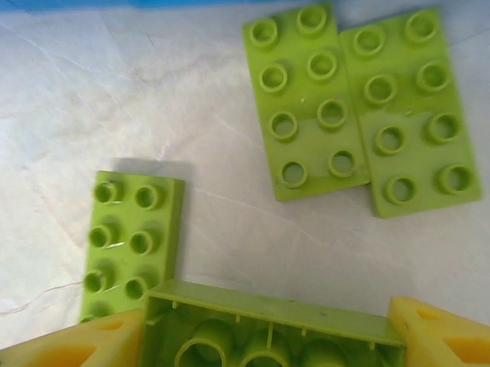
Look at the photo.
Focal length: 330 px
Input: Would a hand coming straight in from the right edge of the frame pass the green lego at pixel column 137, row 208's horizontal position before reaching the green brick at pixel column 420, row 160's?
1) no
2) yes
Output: 1)
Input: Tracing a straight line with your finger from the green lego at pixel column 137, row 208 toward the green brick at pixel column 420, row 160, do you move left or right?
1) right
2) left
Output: 1)
